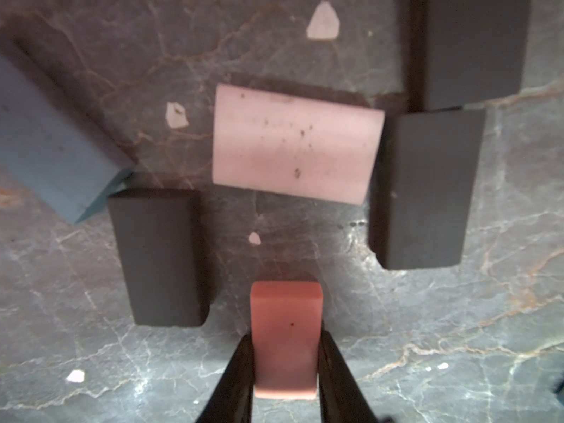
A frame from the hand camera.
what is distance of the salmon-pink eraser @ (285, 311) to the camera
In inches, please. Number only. 3.2
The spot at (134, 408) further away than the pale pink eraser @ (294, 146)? Yes
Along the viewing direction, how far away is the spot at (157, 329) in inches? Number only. 3.8
